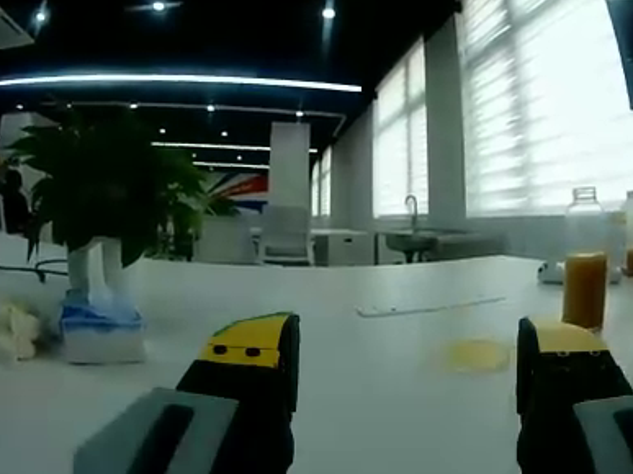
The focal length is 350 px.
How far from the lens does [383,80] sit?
13.139ft

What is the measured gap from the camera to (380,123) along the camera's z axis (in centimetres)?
427.1

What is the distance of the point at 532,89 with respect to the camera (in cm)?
153.5

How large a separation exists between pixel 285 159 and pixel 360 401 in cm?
486.1

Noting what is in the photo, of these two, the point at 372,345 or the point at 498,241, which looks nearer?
the point at 372,345

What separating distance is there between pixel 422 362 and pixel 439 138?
8.601 ft

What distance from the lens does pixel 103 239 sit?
1.396 ft

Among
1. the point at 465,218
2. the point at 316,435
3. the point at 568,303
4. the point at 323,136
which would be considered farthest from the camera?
the point at 323,136

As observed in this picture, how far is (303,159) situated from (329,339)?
467.7 centimetres

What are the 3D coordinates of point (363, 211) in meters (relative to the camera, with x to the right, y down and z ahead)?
(0.690, -0.370, 5.014)

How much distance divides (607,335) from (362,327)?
399mm

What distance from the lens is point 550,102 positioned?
140.3 centimetres

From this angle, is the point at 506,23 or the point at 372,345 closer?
the point at 372,345

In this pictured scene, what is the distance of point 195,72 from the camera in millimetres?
3774

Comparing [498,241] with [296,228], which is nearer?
[498,241]

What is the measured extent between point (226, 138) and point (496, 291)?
521.6 cm

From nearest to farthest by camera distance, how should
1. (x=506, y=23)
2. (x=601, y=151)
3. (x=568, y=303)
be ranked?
(x=568, y=303)
(x=601, y=151)
(x=506, y=23)

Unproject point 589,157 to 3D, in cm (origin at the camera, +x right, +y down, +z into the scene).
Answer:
(122.9, -32.1, 118.8)

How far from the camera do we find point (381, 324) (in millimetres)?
603

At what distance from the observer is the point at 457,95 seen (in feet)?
7.748

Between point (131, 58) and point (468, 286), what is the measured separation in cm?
427.7

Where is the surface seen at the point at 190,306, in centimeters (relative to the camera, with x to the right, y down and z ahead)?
(-28.8, 16.2, 74.0)

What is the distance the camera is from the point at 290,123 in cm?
507.4
